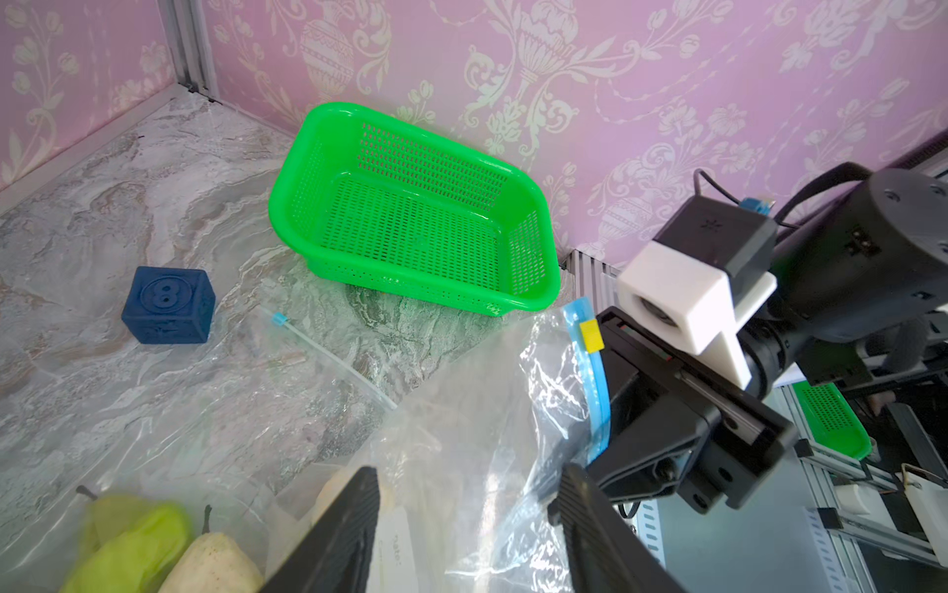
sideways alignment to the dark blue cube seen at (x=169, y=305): 11 in to the left
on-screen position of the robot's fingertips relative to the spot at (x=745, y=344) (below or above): below
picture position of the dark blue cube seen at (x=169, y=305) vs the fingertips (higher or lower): higher
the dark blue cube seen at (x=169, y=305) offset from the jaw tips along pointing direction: 8 in
